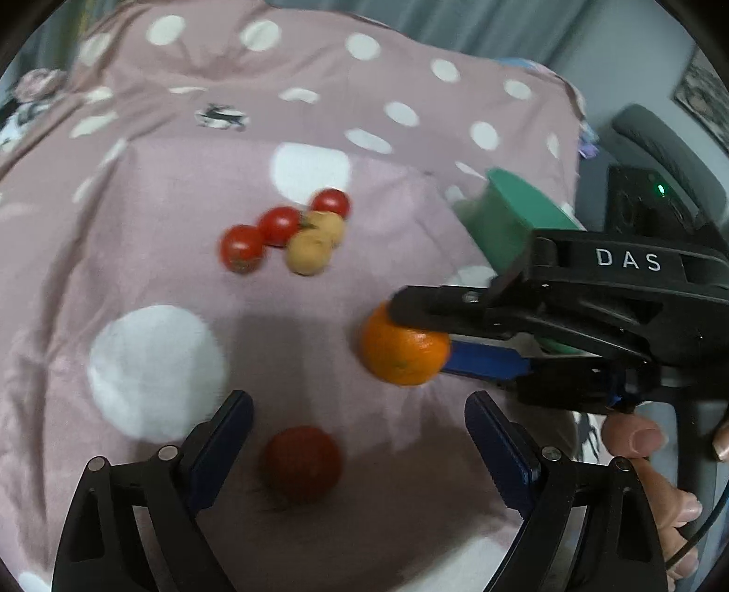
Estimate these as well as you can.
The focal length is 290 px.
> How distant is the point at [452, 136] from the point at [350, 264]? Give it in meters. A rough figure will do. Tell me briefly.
0.48m
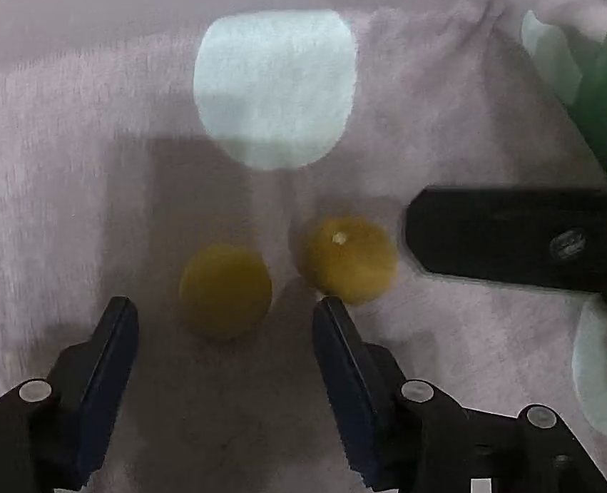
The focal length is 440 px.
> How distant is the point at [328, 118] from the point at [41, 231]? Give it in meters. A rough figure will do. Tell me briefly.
0.11m
